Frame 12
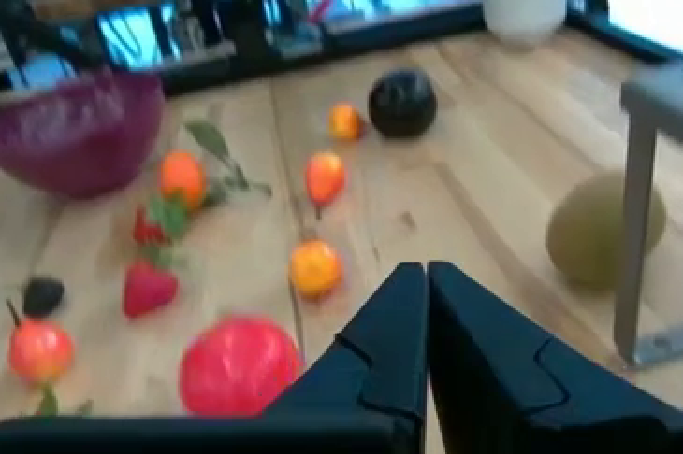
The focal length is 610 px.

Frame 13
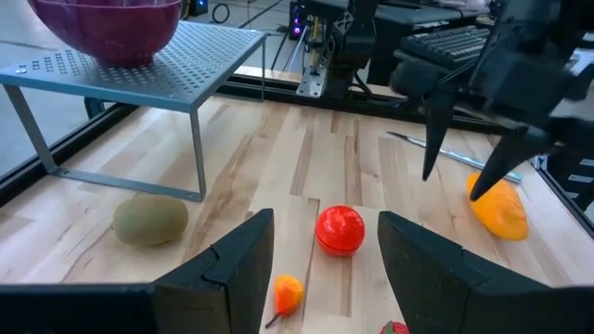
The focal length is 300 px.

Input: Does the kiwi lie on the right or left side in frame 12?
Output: right
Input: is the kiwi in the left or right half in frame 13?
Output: left
